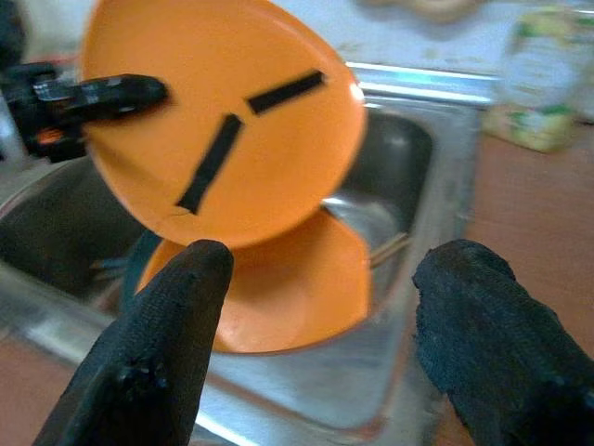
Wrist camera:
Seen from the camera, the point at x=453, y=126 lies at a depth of 40.1 cm.
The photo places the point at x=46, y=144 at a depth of 25.0 cm.
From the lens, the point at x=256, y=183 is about 31.5 cm away.
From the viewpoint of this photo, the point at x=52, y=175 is 37.6 cm away.
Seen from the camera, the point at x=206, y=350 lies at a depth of 8.1 cm.
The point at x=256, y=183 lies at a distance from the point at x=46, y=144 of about 15.0 cm.
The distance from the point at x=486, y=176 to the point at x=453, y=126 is 9.5 cm.
